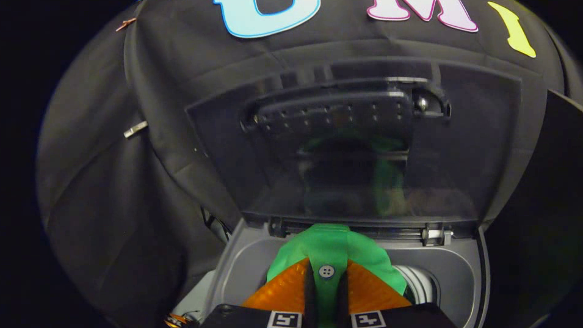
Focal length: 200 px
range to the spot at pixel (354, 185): 8.0 in.
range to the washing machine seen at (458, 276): 5.6 in.
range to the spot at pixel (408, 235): 8.2 in.
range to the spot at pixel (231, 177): 10.4 in.
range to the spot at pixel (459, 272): 5.6 in.
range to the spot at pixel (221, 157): 9.7 in.
